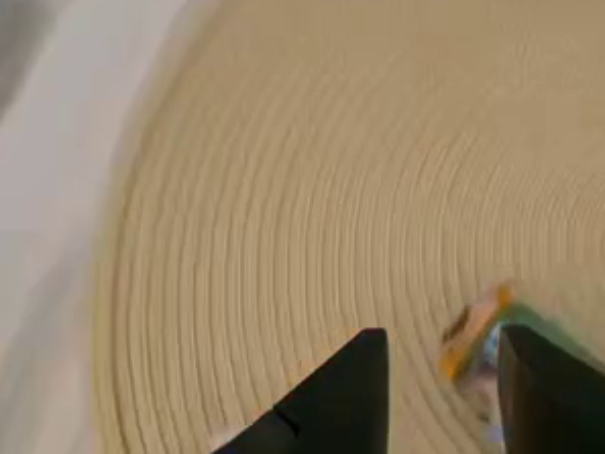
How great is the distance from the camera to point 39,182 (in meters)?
0.241

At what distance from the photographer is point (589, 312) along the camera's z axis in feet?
0.650

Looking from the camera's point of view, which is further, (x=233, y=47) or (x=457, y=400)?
(x=233, y=47)

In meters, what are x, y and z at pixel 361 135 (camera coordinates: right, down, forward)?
(0.021, -0.032, 0.232)

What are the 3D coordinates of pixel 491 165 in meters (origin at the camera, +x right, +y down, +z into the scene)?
(0.065, -0.021, 0.219)

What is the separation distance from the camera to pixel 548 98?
8.73 inches

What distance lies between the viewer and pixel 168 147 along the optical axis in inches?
9.45

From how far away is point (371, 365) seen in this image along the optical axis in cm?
8.8

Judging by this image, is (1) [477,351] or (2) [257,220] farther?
(2) [257,220]

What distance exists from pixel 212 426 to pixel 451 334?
0.260 feet

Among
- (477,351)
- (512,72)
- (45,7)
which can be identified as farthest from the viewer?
(45,7)

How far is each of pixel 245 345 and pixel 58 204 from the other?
3.20 inches

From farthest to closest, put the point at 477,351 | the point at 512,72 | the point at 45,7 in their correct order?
the point at 45,7, the point at 512,72, the point at 477,351

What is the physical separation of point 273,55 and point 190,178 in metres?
0.055

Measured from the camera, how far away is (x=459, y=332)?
0.654 feet

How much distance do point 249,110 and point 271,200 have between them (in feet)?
0.120

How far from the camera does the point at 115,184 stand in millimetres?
237

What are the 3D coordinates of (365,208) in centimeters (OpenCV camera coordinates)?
(2.2, -0.6, 22.4)

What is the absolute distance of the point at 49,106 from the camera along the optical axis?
249 mm

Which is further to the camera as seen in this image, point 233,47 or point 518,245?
point 233,47

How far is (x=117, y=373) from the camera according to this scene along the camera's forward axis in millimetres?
224

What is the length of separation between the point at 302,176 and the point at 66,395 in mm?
105

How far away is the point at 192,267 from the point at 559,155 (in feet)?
0.426
